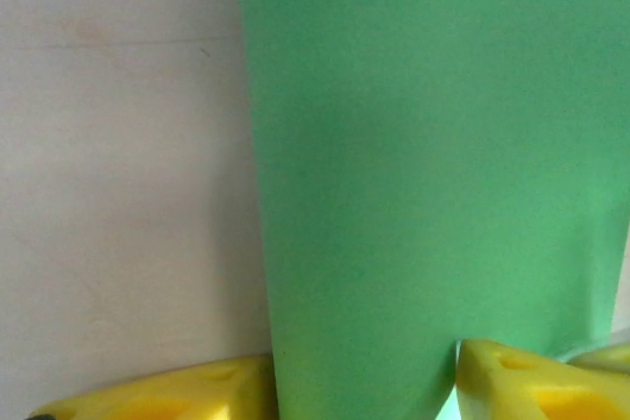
Do I correct left or right to get aligned with the strip located at (442, 143)? Format: JSON
Answer:
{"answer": "right"}
Vertically, in the gripper's view, how far is the strip located at (442, 143) from the jaws' center line? (in centimetres) Format: JSON Positive means down.
Answer:
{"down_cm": -4.4}
How far must I push the gripper forward so the fingertips line up with the strip located at (442, 143)? (in centimetres) Format: JSON
Answer:
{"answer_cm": 0.7}
